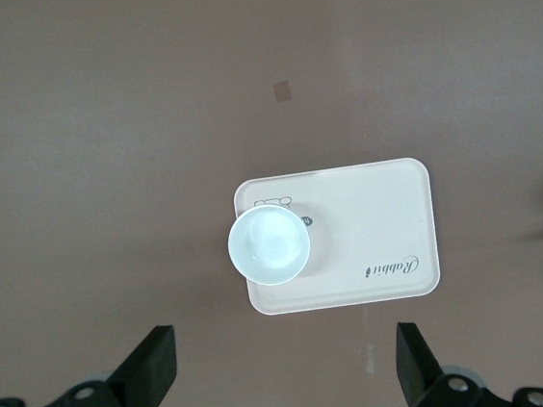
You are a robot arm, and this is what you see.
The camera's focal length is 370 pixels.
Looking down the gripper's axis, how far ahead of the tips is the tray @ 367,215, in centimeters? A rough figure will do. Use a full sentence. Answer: Along the gripper's pointing direction, the tray @ 367,215 lies ahead of the fingertips by 42 centimeters.
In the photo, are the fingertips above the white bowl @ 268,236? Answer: No.
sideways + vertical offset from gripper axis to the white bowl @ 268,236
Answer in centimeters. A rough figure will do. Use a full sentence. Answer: In the gripper's own frame, pointing the fingers straight at the white bowl @ 268,236 calls for a shift of 6 centimeters left and 5 centimeters down.
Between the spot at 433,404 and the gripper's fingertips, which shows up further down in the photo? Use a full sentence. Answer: In the photo, the spot at 433,404 appears further down.
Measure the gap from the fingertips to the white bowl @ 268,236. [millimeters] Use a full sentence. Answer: The separation between the fingertips and the white bowl @ 268,236 measures 418 millimeters.
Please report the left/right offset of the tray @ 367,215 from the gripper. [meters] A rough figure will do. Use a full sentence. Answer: The side offset from the fingertips to the tray @ 367,215 works out to 0.10 meters right.
